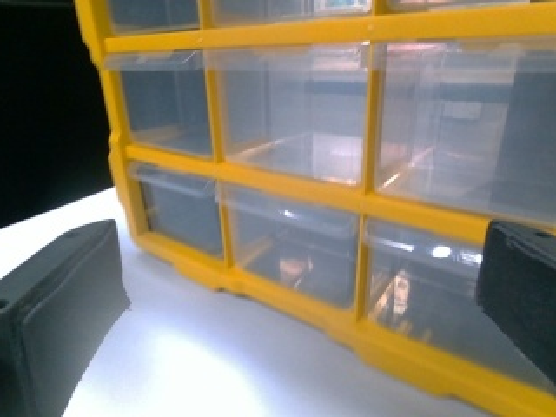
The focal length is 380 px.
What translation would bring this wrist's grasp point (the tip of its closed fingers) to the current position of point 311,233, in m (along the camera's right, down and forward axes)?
(0.019, 0.009, 0.156)

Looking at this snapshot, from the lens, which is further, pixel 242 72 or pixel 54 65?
pixel 54 65

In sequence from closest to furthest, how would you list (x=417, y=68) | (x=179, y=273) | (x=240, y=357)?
(x=417, y=68)
(x=240, y=357)
(x=179, y=273)

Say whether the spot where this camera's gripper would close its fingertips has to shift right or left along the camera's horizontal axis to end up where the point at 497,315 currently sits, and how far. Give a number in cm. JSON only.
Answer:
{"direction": "right", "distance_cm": 4.7}

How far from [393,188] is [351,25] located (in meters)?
0.090

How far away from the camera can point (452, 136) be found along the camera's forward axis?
190mm

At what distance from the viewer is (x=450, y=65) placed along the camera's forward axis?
6.98 inches

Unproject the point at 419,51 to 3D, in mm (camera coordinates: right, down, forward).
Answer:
(67, -75, 181)

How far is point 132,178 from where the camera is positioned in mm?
367

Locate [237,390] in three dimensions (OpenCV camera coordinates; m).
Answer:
(-0.027, 0.118, 0.243)

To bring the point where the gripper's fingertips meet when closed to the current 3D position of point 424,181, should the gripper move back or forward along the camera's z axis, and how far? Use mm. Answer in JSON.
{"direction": "forward", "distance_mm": 93}

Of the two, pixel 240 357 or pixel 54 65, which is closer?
pixel 240 357

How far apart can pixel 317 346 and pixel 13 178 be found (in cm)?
126.5

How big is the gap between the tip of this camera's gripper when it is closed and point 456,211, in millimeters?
123

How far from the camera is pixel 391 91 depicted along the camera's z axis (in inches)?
7.81

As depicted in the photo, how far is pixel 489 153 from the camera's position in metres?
0.183

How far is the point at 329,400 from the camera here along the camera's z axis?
234mm

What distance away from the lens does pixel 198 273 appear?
1.123ft

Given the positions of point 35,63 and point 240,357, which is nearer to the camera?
point 240,357

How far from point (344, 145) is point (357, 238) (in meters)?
0.060

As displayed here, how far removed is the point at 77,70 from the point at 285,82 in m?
1.344

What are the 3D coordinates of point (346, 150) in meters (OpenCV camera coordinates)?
(0.041, -0.035, 0.228)

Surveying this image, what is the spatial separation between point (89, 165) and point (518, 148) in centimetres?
145.5

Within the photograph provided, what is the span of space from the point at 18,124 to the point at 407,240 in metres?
1.332

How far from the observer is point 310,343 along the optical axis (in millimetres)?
277

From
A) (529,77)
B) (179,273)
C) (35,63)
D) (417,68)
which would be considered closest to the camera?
(529,77)

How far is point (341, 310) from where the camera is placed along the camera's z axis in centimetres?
27.1
